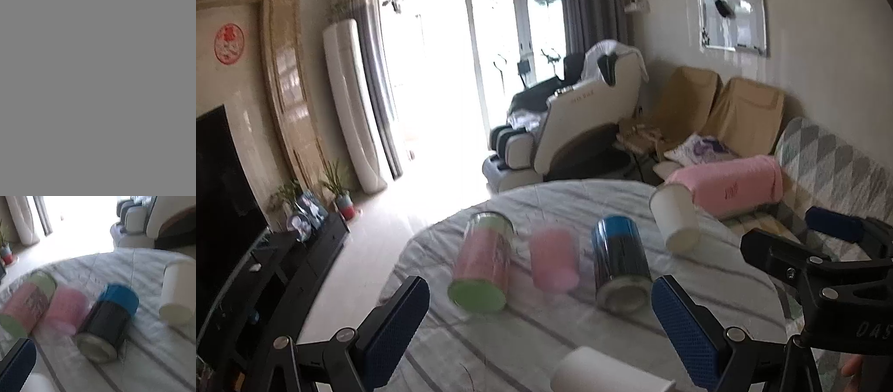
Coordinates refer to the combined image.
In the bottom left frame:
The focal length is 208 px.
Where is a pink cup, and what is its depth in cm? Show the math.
Location: (66, 308)
Edges: (57, 330), (77, 289)
Size in pixels = √((77 - 57)² + (330 - 289)²) = 46 px
Actual size ≈ 7.3 cm
Distance from the camera = focal length · actual size / size in pixels = 208 · 7.3 / 46 = 33.0 cm
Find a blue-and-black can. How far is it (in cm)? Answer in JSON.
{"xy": [109, 320], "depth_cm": 26.6}
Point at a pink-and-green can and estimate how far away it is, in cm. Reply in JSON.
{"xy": [25, 304], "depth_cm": 32.0}
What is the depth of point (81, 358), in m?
0.284
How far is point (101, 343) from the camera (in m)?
0.246
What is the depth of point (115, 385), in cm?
24.2
